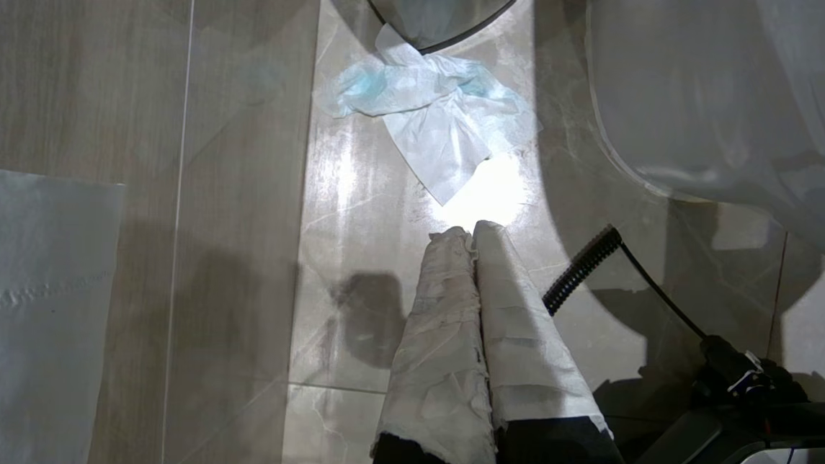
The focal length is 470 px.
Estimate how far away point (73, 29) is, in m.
0.223
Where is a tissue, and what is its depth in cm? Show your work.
Position in the image: (457, 117)
Opposite edges: (398, 148), (468, 60)
Apparent span = √((468 − 398)² + (148 − 60)²) = 112 px
Actual span ≈ 13.9 cm
Distance from the camera = focal length × actual span / apparent span = 470 × 13.9 / 112 = 58.3 cm
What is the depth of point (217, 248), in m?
0.385
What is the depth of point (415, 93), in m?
0.575
